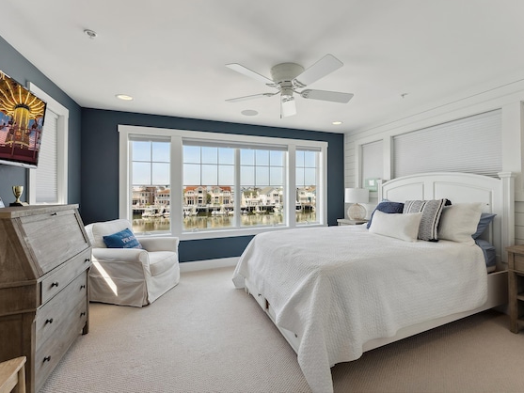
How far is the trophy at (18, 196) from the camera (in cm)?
199.4
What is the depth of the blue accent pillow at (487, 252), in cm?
267.0
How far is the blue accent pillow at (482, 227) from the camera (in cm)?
277.9
